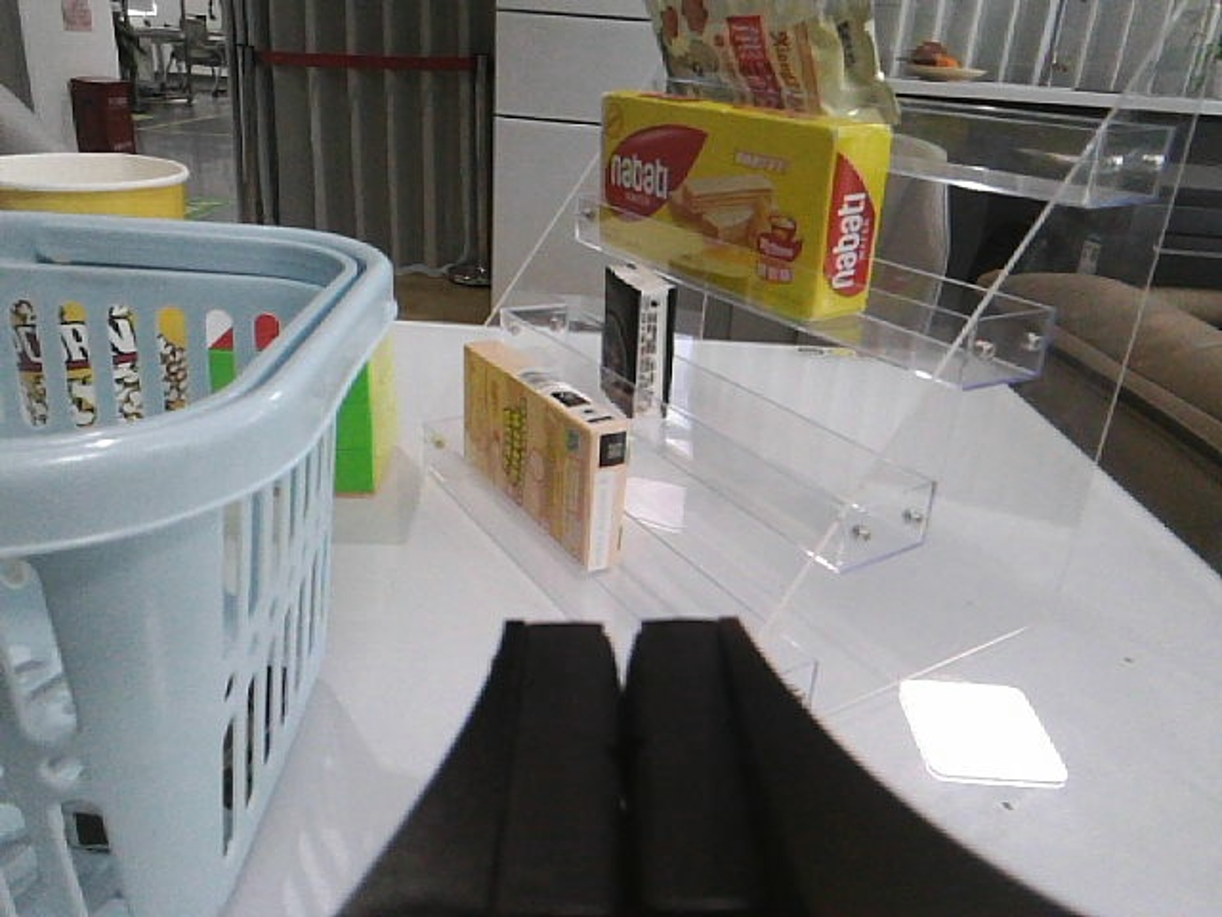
Q: Straight-line distance, the snack bag at (799, 56) to the yellow box at (757, 201)? Report lengths in cm. Tell me briefly.
A: About 7.9 centimeters apart.
Q: Set the gripper width for the yellow box at (757, 201): how wide is it? Report lengths in cm. Tell me briefly.
A: Probably around 9.2 centimeters.
Q: What is the depth value of the snack bag at (799, 56)? Report lengths in cm. Tell me briefly.
A: It's 48.2 centimeters away.
Q: From this vantage point, how far off is the yellow box at (757, 201)? Report lengths in cm. Tell me briefly.
A: Somewhere near 47.2 centimeters.
